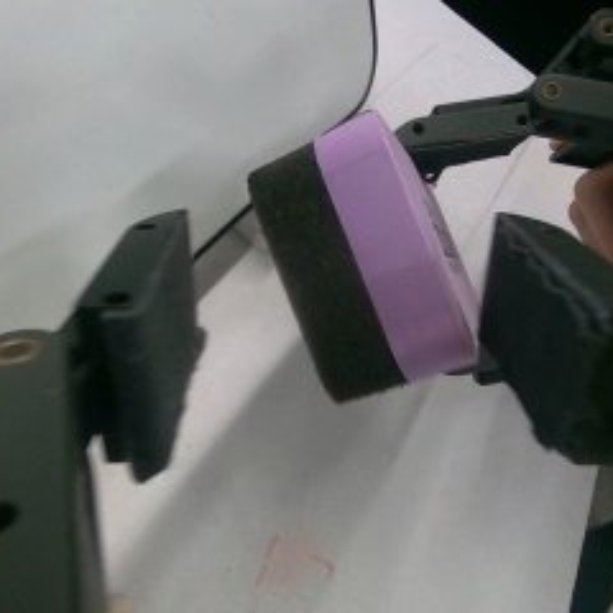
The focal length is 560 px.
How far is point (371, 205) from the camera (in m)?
0.101
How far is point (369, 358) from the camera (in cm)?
10.4
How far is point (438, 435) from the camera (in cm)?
23.4
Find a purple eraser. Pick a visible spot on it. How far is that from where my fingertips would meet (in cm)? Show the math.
Where the fingertips would meet: pixel (331, 282), depth ≈ 10.8 cm
Purple eraser: pixel (409, 261), depth ≈ 10.0 cm
Ahead = object depth - fingertip depth = 10.0 - 10.8 = -0.8 cm
Right of the fingertips ≈ 1.4 cm
Down from the fingertips ≈ -0.3 cm
Straight-line distance = √(ahead² + right² + down²) = √((-0.8)² + 1.4² + (-0.3)²) = 1.6 cm
